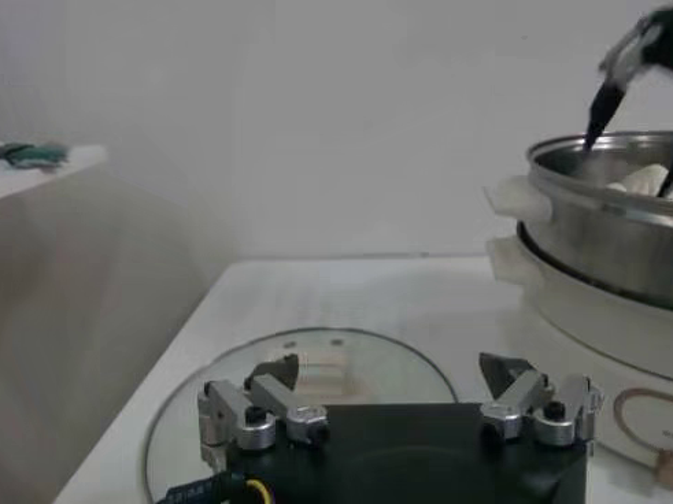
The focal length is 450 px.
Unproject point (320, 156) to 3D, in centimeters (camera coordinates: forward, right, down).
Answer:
(68.5, -2.4, -14.3)

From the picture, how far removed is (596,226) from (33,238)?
830mm

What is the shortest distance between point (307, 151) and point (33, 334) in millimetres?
613

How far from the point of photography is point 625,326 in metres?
0.305

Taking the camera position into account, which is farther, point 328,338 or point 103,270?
point 103,270

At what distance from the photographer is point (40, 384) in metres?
0.897

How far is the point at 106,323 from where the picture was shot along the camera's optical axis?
32.68 inches

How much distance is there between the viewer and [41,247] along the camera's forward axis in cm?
78.0

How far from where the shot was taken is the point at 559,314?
354 mm

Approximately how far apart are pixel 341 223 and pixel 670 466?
519mm

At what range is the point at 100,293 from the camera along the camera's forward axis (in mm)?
807

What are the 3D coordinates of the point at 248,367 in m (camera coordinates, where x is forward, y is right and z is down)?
(0.487, -0.093, 0.124)

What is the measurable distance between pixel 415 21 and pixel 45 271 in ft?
2.363

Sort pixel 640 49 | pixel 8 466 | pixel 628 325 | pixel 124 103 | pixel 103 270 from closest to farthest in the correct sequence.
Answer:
pixel 628 325
pixel 640 49
pixel 124 103
pixel 103 270
pixel 8 466

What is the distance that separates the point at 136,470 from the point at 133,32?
56.2cm

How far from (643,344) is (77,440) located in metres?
1.039

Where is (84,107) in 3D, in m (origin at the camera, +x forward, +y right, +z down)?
(0.688, -0.370, -0.213)

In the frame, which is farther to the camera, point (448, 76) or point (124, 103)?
point (124, 103)

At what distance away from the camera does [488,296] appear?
599 millimetres

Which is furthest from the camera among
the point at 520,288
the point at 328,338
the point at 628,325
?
the point at 520,288

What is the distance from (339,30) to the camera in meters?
0.613

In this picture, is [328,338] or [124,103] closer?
[328,338]

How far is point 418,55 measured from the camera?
0.616m
